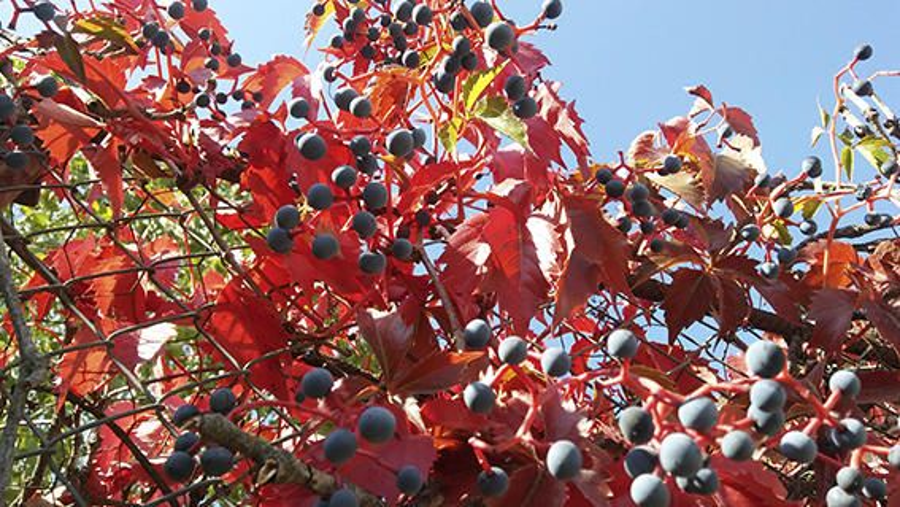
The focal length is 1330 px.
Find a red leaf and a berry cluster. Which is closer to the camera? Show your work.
Red leaf: at (515, 267), depth: about 37.7 cm
Berry cluster: at (194, 442), depth: about 32.9 cm
Comparison: 32.9 < 37.7
Answer: berry cluster
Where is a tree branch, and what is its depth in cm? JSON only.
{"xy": [753, 317], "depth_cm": 47.0}
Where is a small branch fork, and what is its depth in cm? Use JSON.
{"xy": [443, 298], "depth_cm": 38.3}
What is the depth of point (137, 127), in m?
0.419
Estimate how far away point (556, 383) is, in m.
0.319
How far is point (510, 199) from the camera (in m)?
0.386
